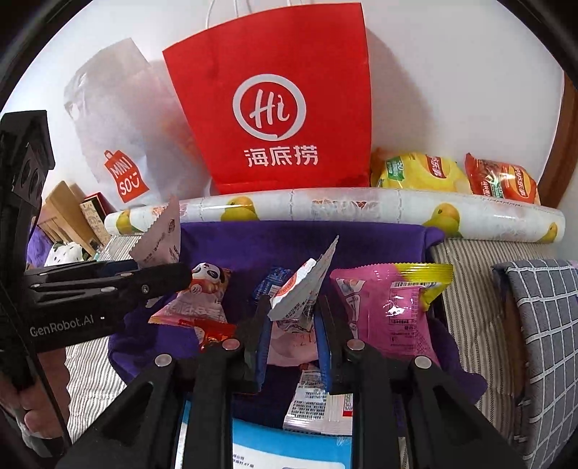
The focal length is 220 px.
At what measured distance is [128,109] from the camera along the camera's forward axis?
0.628ft

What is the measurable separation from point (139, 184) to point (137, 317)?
20.7cm

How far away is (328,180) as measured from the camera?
0.27m

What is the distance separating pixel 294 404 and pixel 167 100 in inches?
15.53

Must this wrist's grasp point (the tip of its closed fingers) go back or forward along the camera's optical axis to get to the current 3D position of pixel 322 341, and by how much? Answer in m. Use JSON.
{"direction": "back", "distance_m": 0.046}

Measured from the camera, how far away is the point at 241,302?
23.3 centimetres

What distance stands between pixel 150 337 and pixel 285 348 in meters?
0.17

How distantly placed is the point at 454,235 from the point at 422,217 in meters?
0.06

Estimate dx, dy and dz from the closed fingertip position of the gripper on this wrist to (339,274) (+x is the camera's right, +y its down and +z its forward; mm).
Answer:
(39, -12, 61)

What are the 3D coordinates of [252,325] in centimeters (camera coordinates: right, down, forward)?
(-1.8, 3.4, 8.9)

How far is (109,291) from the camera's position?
0.07m

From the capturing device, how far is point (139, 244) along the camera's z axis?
0.11m

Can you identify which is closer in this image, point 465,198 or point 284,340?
point 284,340

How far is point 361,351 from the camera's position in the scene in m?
0.07

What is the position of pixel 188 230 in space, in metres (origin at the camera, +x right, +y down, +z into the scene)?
(-0.148, -0.022, 0.287)

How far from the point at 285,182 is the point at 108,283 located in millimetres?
248

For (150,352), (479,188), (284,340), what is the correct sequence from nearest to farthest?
(284,340) → (150,352) → (479,188)

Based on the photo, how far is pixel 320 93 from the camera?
190 millimetres

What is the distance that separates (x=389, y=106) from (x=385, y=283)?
0.931 feet

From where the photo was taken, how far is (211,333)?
171 mm

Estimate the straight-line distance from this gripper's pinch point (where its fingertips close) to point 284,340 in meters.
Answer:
0.06

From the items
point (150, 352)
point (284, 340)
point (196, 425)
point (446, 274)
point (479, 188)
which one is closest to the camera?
point (196, 425)

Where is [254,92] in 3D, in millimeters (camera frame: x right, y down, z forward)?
(-42, -166, 197)

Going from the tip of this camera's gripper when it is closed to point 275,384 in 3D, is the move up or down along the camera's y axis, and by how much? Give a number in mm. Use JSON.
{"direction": "down", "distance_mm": 83}

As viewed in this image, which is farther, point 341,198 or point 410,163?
point 410,163

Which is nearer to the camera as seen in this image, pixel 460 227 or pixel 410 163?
pixel 460 227

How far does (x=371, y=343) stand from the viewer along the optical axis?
141 mm
